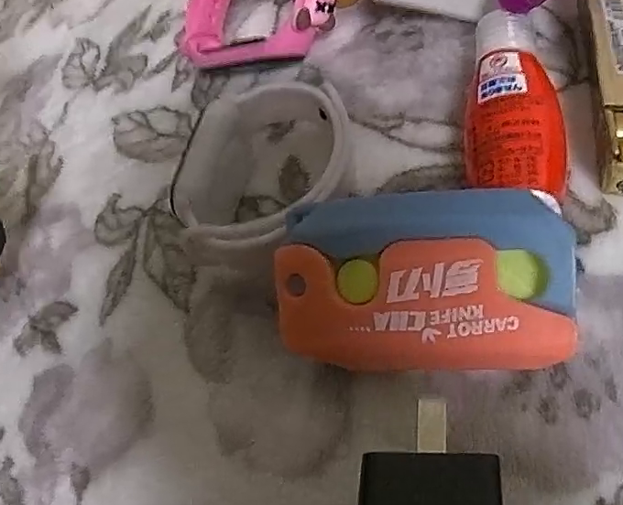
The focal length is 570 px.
Please report the distance between the lens and the spot at 377,386. Round it.
Answer:
0.14 m
Is the spot at 378,14 less than 0.094 m from the camera?
Answer:
No
Work out how far the spot at 419,127 is from the camera's viewpoint. Round it.
Answer:
0.17 m
Report the depth value at the spot at 392,436. Round it.
Answer:
0.13 m
How far does the camera sit from the spot at 214,0? Round it.
Answer:
0.20 m
I want to know how far the spot at 337,227 is from the camera. Round it.
Answer:
0.13 m
Range to the spot at 333,258? Round it.
Answer:
0.13 m
